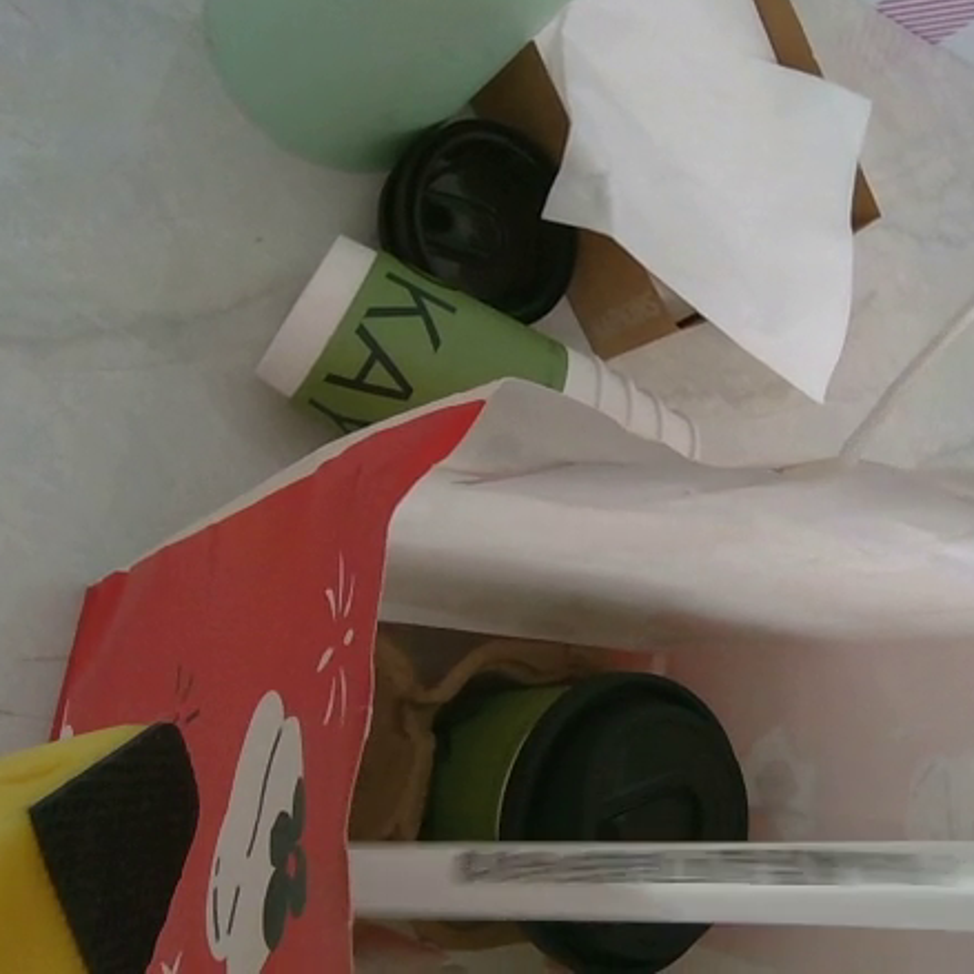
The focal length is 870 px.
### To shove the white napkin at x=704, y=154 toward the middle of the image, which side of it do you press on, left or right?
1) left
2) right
2

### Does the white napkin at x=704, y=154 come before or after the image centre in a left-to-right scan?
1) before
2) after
2

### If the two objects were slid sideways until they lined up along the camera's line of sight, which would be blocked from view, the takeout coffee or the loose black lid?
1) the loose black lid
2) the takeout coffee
1

